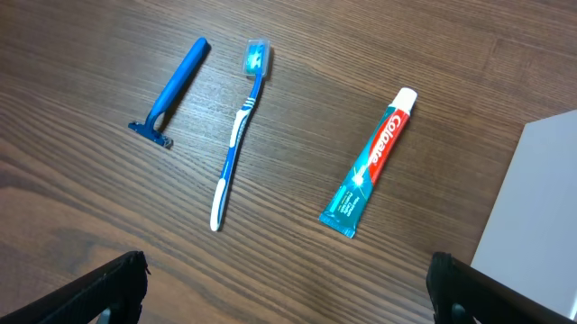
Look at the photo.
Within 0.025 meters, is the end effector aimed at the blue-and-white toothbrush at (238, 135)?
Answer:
no
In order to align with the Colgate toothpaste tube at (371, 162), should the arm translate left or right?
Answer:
right
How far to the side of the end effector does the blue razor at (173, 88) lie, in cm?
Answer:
10.9 centimeters left
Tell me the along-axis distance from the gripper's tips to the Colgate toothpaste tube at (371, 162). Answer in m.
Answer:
roughly 0.162 meters
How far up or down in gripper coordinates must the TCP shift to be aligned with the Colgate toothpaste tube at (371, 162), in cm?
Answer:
4.1 centimeters down
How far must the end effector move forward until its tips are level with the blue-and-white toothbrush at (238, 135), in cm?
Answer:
roughly 19.0 centimeters
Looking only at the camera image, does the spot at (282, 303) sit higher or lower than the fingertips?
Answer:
lower
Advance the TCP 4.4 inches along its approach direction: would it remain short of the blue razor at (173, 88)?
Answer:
yes
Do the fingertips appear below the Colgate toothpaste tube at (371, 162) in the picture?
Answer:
yes
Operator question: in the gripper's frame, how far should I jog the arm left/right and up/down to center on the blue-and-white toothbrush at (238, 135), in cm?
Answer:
4.7 centimeters left and 2.7 centimeters down
